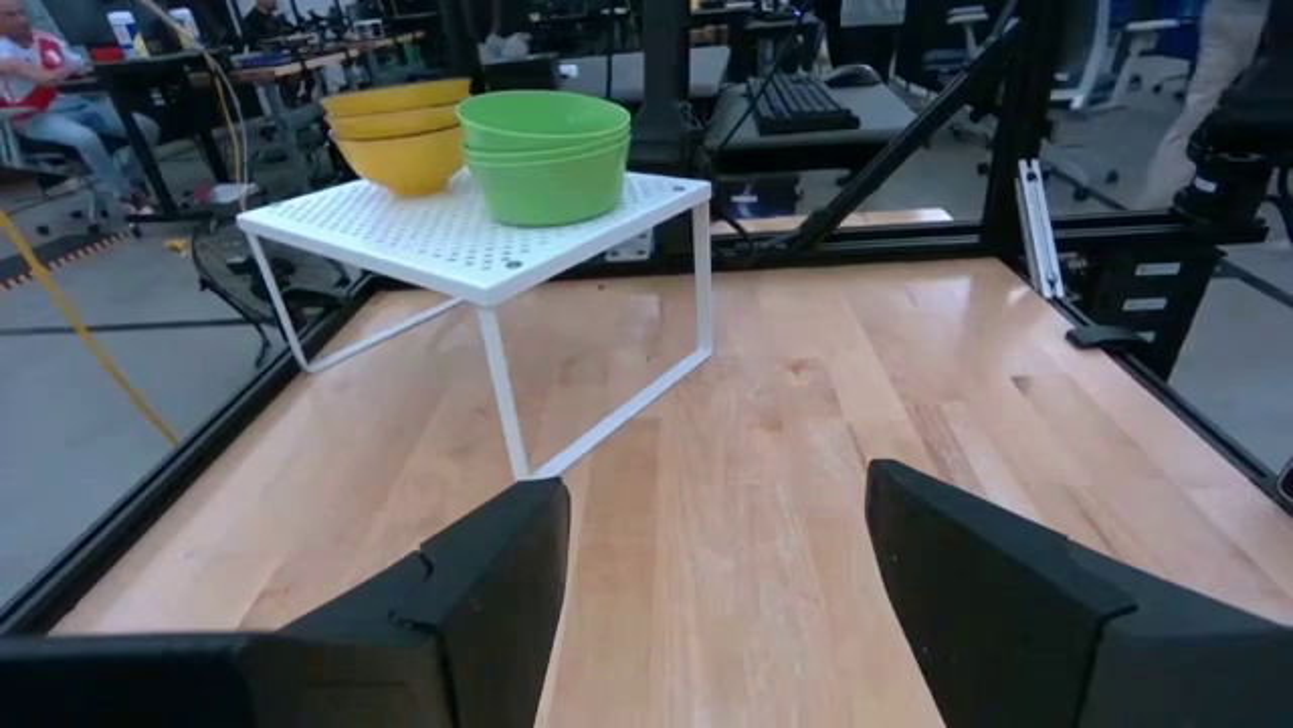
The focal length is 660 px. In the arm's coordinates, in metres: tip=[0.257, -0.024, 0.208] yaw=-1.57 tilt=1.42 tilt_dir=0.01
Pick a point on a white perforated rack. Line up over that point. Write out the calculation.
White perforated rack: pixel (508, 233)
Going straight down, the gripper lands: below the image
Error right in the image: about -0.112 m
Error up in the image: about 0.348 m
Image right, in the arm's axes = (cos(yaw), sin(yaw)) = (cos(-1.57), sin(-1.57)) = (0.001, -1.000)
Image up, in the arm's axes = (-sin(yaw), cos(yaw)) = (1.000, 0.001)
Move = error right * image right + error up * image up = -0.112 * (0.001, -1.000) + 0.348 * (1.000, 0.001) = (0.348, 0.112) m
Target = tip + move = (0.257, -0.024) + (0.348, 0.112) = (0.605, 0.088) m
Distance to move = sqrt(0.348^2 + 0.112^2) = 0.366 m
Lined up before moving (within 0.02 m)? 0.366 >= 0.02, so no
